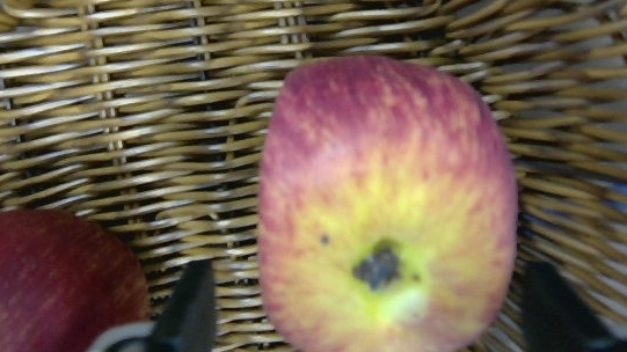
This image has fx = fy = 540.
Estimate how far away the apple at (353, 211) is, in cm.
12.4
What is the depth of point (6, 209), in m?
0.186
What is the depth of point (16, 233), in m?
0.155
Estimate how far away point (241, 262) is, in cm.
19.4
